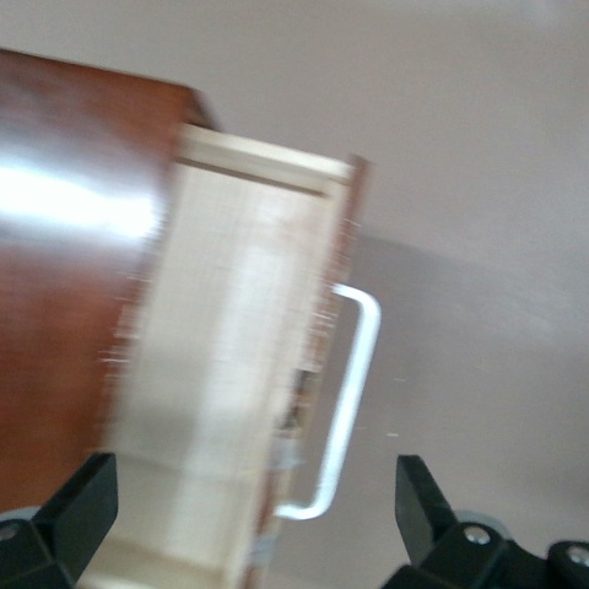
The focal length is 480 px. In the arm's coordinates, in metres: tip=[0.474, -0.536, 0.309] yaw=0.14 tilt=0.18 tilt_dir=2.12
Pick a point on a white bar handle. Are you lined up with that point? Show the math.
White bar handle: at (368, 325)
Going straight down, the gripper lands at: (287, 413)
Offset right in the picture ~ 0.069 m
Offset up in the picture ~ 0.059 m
Picture right, in the arm's axes = (cos(yaw), sin(yaw)) = (cos(0.14), sin(0.14)) = (0.990, 0.140)
Picture up, in the arm's axes = (-sin(yaw), cos(yaw)) = (-0.140, 0.990)
Move = offset right * picture right + offset up * picture up = 0.069 * (0.990, 0.140) + 0.059 * (-0.140, 0.990) = (0.060, 0.068) m
Target = tip + move = (0.474, -0.536) + (0.060, 0.068) = (0.534, -0.468) m
Length of the move = sqrt(0.060**2 + 0.068**2) = 0.091 m
Lined up (within 0.02 m)? 0.091 >= 0.02, so no
